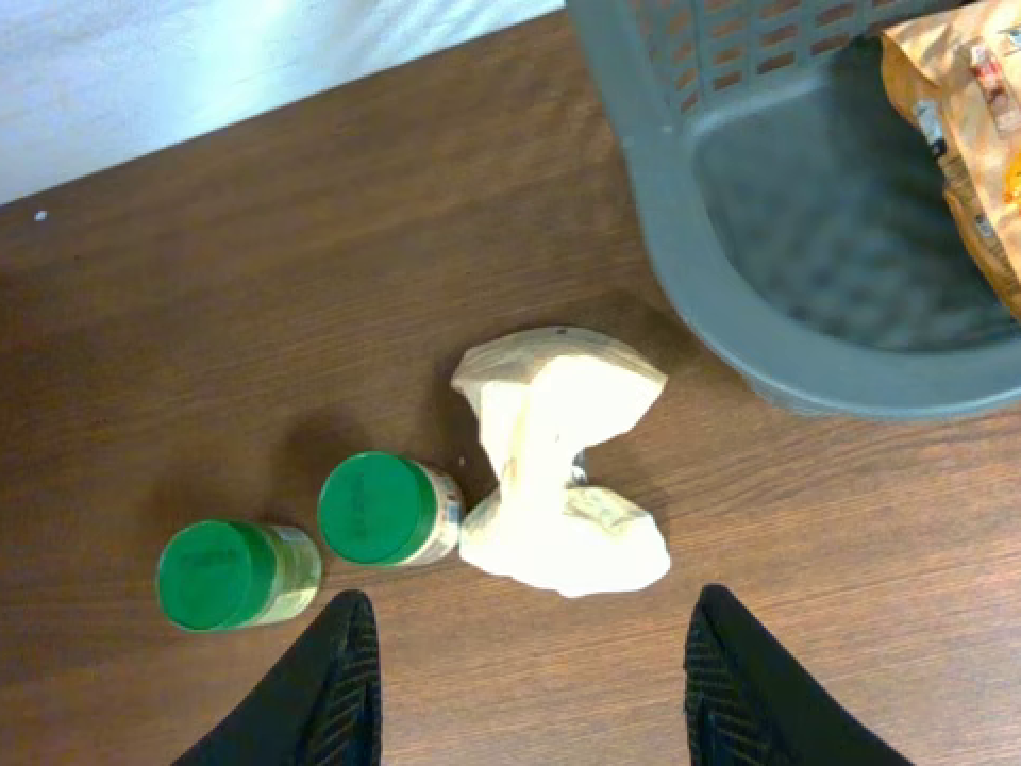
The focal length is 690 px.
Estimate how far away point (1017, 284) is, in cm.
37.8
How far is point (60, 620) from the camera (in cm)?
52.1
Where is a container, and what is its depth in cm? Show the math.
Location: (239, 571)
Edge pixels: (239, 522), (239, 626)
Apparent span = 626 − 522 = 104 px
Real span ≈ 6.1 cm
Depth = focal length × real span ÷ apparent span = 690 × 6.1 ÷ 104 = 40.5 cm
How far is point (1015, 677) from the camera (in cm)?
39.0
